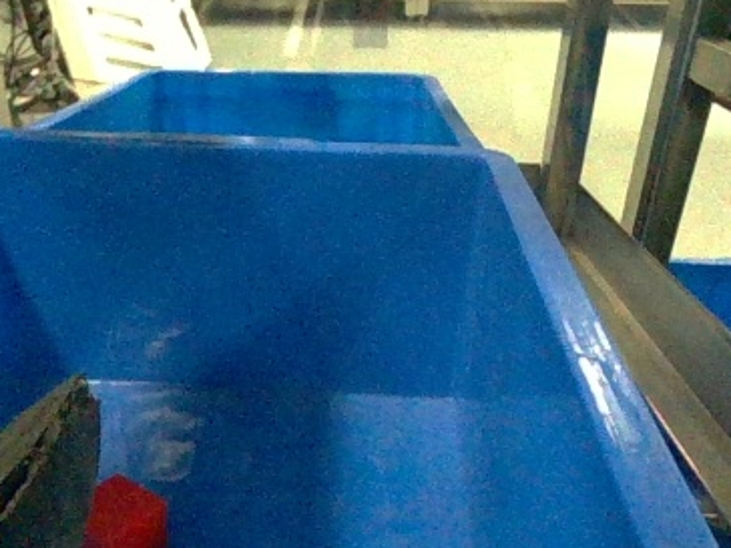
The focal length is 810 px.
L/R offset from the fingertips to the big crate seen at 368,468 (centimeters): 0.9 left
vertical error from the gripper axis to the big crate seen at 368,468, wrist view (centimeters): 28.5 down
forward reach from the jaw tips to the big crate seen at 368,468 (centimeters): 25.8
